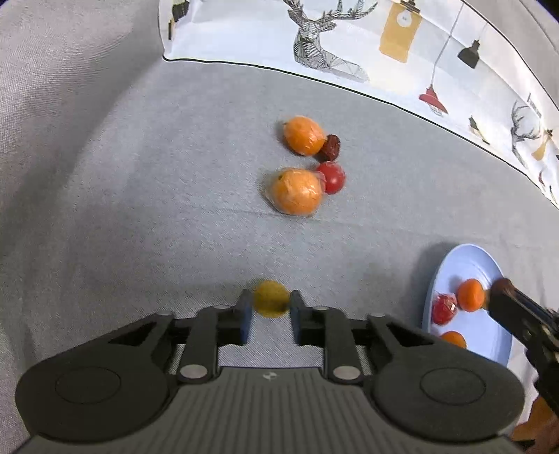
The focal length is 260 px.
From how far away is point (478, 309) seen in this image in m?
0.24

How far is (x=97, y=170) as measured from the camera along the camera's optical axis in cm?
18.2

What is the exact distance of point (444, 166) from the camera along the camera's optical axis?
0.31 metres

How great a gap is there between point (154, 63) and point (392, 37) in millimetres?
383

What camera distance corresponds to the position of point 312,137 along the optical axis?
22.9cm

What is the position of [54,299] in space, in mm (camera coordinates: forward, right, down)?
(146, -172, 52)

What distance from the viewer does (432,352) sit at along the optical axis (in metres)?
0.06

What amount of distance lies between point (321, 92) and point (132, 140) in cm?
23.3

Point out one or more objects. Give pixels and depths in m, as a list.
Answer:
- red fruit [333, 176]: 0.222 m
- grey cushion [139, 174]: 0.203 m

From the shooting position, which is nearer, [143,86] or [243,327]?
[243,327]

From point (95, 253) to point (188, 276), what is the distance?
80 millimetres

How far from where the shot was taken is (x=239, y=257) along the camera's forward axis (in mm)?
200

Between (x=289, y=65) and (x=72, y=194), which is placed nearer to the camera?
(x=72, y=194)

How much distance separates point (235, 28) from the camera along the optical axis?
294 mm

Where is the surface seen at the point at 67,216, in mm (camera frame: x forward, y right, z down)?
(157, -161, -13)

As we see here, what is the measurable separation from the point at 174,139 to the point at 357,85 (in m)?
0.27

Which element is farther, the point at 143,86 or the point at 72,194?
the point at 143,86

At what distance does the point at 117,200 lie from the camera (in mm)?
189
